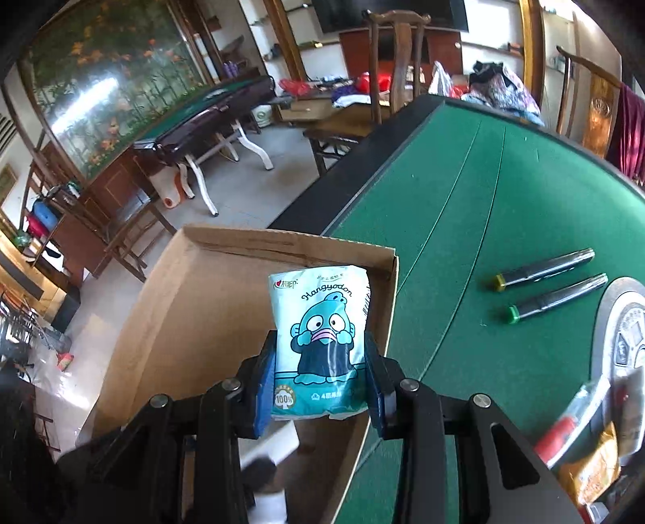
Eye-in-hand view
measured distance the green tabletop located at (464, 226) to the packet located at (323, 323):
0.200 meters
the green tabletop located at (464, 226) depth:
0.220 meters
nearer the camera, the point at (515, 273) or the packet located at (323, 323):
the packet located at (323, 323)
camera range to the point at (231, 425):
0.061 meters
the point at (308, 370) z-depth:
0.095 meters
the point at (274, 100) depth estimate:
1.372 meters
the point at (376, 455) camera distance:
0.136 meters
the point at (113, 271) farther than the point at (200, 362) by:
1.499 meters
